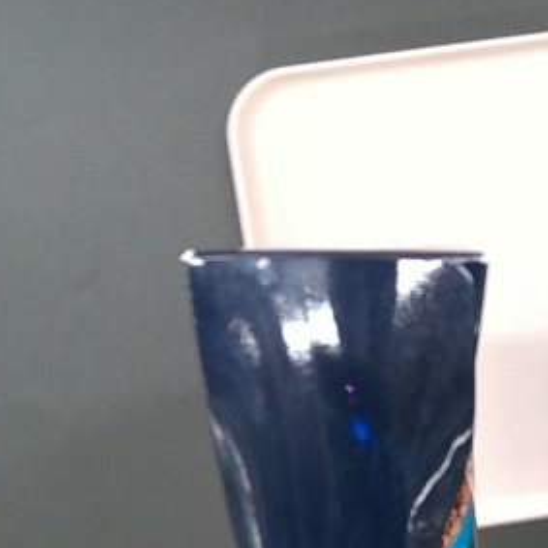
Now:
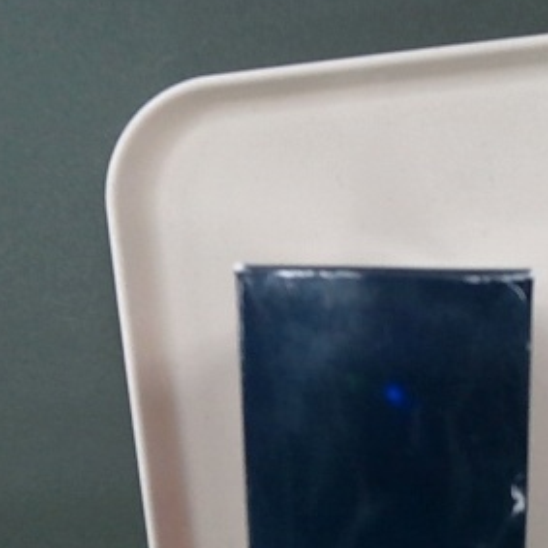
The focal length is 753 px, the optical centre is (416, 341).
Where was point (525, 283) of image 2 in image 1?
moved
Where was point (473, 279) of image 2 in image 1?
moved
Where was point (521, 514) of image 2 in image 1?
moved
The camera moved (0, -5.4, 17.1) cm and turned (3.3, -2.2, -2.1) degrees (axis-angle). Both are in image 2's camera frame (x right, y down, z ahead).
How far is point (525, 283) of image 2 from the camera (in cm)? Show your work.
In image 1: it moved, so can't triangulate
Depth by eye ≈ 14.4 cm
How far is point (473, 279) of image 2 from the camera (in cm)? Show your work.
In image 1: it moved, so can't triangulate
Depth by eye ≈ 14.3 cm
